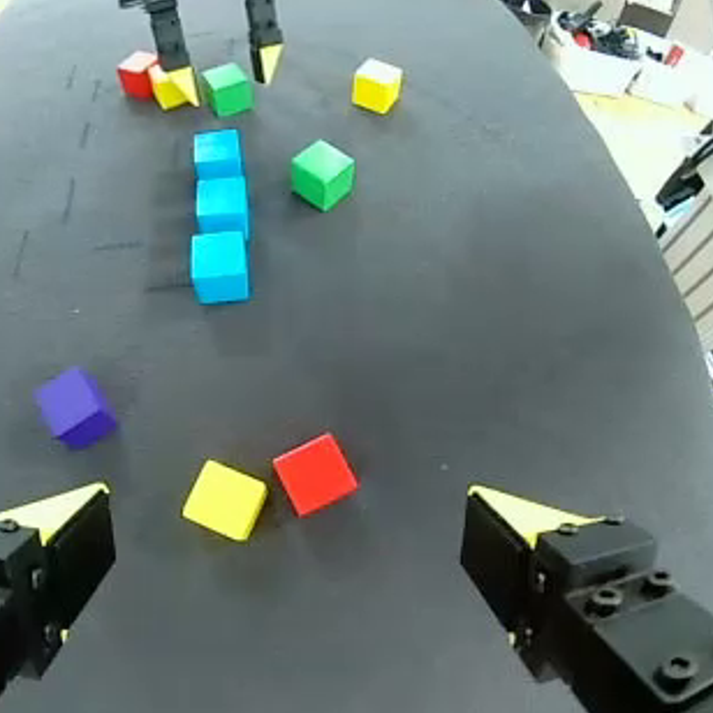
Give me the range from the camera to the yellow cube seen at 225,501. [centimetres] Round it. 21 cm
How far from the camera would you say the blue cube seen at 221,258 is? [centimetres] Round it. 27 cm
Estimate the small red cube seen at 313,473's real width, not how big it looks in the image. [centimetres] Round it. 3 cm
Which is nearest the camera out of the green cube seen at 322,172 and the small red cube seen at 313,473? The small red cube
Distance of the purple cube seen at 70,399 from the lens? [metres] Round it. 0.24 m
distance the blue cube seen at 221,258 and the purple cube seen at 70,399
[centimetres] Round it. 11 cm
